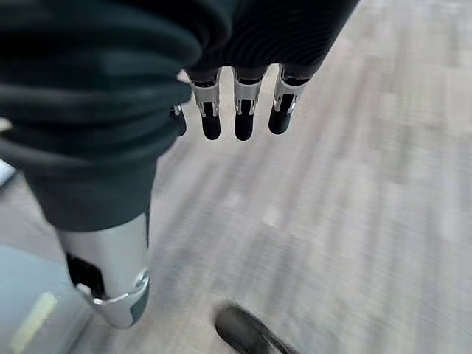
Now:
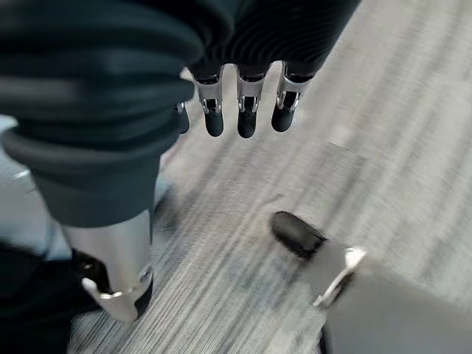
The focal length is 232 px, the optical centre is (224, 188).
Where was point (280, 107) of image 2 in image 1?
on the gripper
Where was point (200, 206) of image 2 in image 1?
hidden
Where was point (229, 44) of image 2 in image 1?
on the gripper
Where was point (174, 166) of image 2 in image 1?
hidden
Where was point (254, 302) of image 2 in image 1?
out of view
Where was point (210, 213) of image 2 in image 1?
hidden
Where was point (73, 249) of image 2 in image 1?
on the gripper
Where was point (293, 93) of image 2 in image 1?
on the gripper
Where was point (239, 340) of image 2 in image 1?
out of view
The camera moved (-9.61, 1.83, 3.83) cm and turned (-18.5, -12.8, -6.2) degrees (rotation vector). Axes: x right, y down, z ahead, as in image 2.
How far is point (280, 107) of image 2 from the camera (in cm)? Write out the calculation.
In image 1: it moves with the camera, so can't triangulate
Depth by eye ~ 16.1 cm
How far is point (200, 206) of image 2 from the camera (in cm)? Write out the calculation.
In image 1: hidden, so can't triangulate
Depth by eye ~ 56.4 cm
